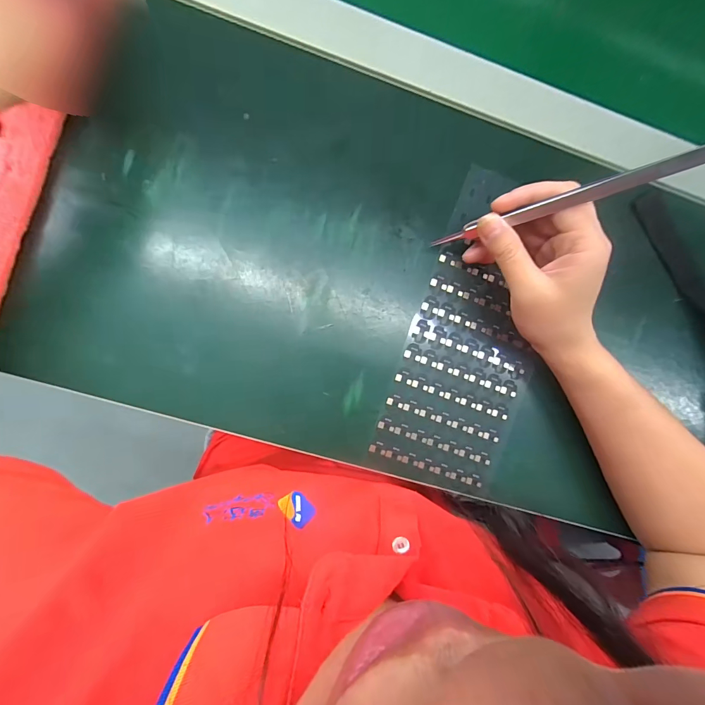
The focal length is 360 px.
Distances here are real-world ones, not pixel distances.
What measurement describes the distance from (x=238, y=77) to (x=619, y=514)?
46.8 centimetres

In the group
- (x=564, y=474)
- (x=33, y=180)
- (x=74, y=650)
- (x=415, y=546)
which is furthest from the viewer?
(x=564, y=474)

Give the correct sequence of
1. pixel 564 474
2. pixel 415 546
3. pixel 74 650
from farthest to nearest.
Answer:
pixel 564 474 → pixel 415 546 → pixel 74 650

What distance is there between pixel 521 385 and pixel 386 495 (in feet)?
0.482

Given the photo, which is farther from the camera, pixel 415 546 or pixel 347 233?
pixel 347 233

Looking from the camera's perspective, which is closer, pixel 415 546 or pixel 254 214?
pixel 415 546

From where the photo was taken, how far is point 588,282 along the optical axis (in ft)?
0.758

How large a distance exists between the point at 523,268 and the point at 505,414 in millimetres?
126

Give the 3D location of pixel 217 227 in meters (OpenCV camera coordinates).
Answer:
(-0.104, -0.096, 0.286)

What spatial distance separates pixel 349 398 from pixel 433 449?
0.275ft

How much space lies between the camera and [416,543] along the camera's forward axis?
0.777 feet

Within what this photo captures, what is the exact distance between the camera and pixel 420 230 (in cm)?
29.3

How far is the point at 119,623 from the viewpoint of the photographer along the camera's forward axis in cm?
14.6

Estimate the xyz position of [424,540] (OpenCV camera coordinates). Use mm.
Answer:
(50, 131, 242)

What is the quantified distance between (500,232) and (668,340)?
8.10 inches

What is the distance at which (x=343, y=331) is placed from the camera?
0.290 metres

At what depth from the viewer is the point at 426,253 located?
29.4cm

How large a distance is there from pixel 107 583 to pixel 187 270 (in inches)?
8.11

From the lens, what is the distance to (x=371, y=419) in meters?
0.293

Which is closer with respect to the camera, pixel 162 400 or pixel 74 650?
pixel 74 650

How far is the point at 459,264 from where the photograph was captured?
296 mm

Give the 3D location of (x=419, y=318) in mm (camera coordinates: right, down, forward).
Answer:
(55, -28, 295)

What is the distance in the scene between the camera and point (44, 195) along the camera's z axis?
0.273 metres
